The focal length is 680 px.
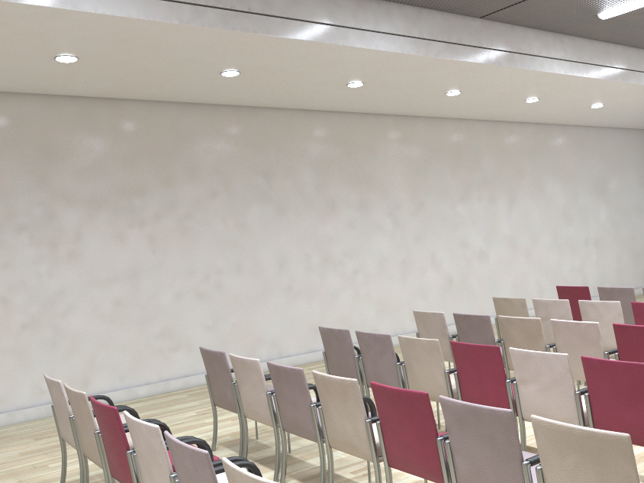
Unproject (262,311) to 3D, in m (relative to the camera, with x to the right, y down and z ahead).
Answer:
(-0.79, 0.93, 8.94)

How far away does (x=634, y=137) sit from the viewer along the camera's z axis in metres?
14.5

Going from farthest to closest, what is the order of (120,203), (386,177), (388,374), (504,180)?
(504,180) → (386,177) → (120,203) → (388,374)

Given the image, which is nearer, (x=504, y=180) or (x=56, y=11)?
(x=56, y=11)

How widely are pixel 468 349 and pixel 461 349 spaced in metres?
0.08

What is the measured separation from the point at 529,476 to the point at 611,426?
4.18 feet

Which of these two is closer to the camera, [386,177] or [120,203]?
[120,203]

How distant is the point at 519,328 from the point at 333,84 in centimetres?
366

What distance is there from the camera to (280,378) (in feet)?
15.0

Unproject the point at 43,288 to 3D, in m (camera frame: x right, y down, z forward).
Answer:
(-3.04, 0.52, 7.33)

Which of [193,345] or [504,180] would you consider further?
[504,180]

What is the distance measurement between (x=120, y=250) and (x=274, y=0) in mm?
3509

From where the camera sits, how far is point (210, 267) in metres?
8.52

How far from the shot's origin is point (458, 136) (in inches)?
445

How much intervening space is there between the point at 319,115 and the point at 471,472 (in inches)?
275

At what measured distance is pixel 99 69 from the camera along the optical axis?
6.53m

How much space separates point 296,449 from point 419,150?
6321mm

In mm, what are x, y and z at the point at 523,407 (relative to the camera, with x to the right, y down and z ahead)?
(1360, 1116, 4568)

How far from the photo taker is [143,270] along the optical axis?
7997 millimetres

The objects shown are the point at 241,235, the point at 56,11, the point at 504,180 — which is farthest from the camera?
the point at 504,180

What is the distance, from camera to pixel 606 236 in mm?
13747

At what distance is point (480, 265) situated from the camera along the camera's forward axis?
11.5 m

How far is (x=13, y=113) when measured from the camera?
7.22 metres
